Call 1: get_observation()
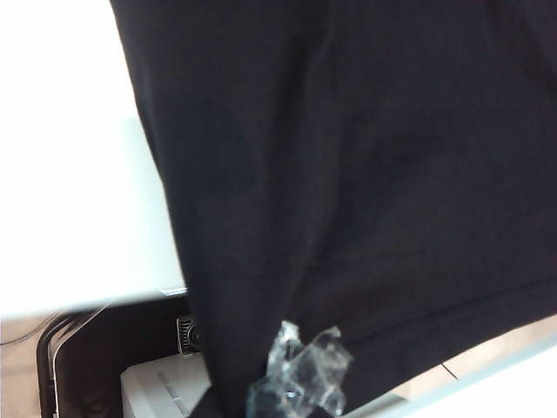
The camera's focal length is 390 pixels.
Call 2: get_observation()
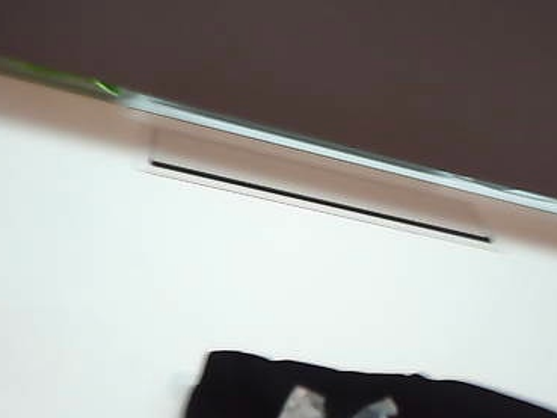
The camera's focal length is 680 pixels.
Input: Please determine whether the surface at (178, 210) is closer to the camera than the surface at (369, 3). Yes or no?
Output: yes
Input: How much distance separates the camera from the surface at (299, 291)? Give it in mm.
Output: 538
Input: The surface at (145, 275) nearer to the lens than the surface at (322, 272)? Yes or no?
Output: yes
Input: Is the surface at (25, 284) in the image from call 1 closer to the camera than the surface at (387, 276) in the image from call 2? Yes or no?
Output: yes
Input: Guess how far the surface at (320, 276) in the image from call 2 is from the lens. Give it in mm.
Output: 569
